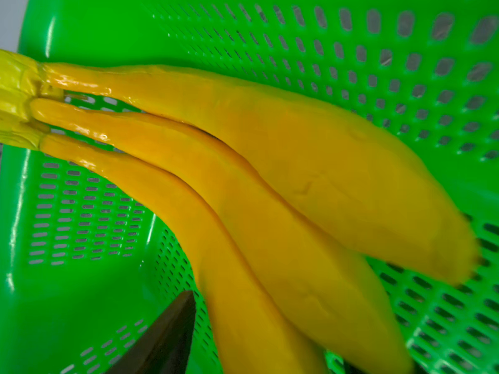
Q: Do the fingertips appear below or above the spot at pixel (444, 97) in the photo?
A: Below.
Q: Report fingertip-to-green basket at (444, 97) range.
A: About 0.107 m.
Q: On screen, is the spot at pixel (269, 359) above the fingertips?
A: No.
